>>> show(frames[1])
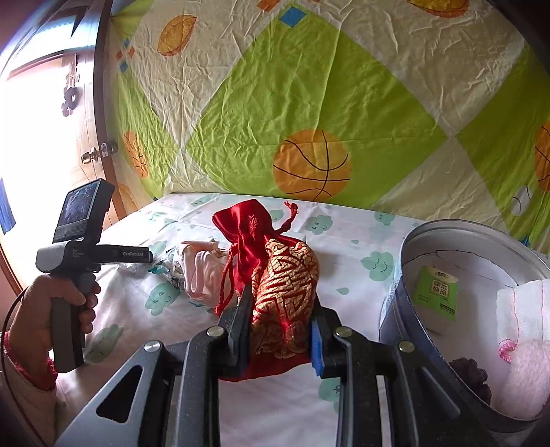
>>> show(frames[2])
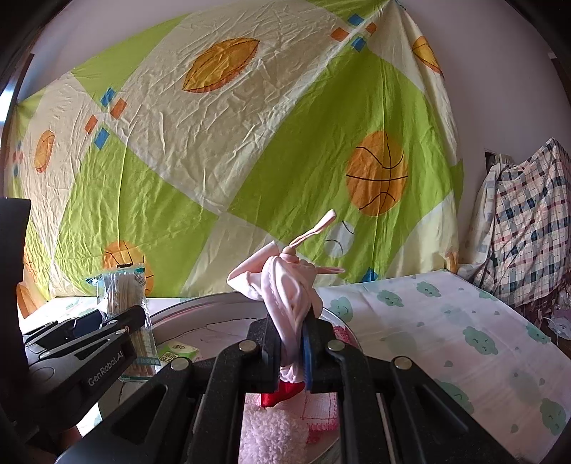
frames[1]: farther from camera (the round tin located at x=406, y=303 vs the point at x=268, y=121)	point at x=268, y=121
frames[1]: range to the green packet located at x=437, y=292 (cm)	15.0
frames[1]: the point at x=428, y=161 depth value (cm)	27.2
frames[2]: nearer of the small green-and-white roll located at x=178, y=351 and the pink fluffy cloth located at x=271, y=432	pink fluffy cloth
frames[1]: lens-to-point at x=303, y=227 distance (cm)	34.5
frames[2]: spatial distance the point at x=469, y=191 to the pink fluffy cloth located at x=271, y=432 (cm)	61.2
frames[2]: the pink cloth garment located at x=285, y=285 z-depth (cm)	11.0
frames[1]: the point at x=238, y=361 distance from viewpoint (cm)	6.7
